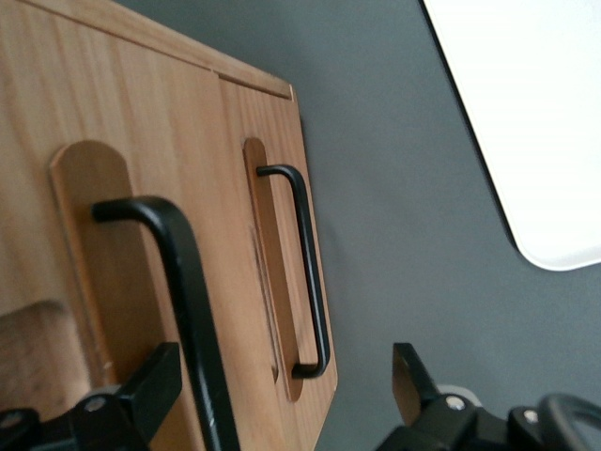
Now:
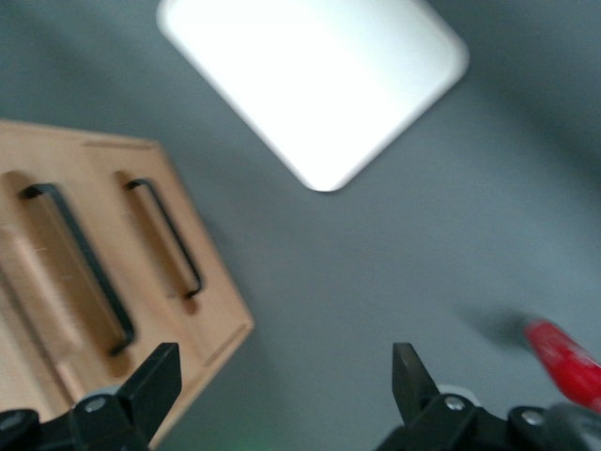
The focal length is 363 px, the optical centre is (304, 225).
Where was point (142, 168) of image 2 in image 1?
[277, 136]
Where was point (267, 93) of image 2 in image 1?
[509, 75]
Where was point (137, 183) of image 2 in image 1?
[274, 172]
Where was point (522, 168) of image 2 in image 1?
out of view
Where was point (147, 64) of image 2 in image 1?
out of view
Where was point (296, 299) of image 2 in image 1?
hidden
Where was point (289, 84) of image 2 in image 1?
[558, 73]
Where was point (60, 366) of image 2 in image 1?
out of view
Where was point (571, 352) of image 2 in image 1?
out of view
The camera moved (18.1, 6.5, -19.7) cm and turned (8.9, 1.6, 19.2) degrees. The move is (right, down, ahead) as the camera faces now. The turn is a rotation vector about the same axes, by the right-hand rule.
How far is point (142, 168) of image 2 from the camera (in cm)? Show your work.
In image 1: (277, 136)
Lens distortion: small
With the camera's turn undone = (277, 136) rotated by (-8.9, -1.6, -19.2) degrees = (250, 208)
Shift in x = 250 − 142 = 108 px
Pixels from centre = 250 − 304 = -54 px
Depth = (focal length × move right − pixels from centre × move ahead) ÷ shift = (363 × 18.1 − (-54) × (-19.7)) ÷ 108 = (6570.3 − 1063.8) ÷ 108 = 5506.5 ÷ 108 = 51.0 cm
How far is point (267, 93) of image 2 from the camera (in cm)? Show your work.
In image 1: (509, 75)
Lens distortion: small
With the camera's turn undone = (509, 75) rotated by (-8.9, -1.6, -19.2) degrees = (437, 86)
Shift in x = 437 − 267 = 170 px
Pixels from centre = 437 − 304 = 133 px
Depth = (focal length × move right − pixels from centre × move ahead) ÷ shift = (363 × 18.1 − 133 × (-19.7)) ÷ 170 = (6570.3 − (-2620.1)) ÷ 170 = 9190.4 ÷ 170 = 54.1 cm
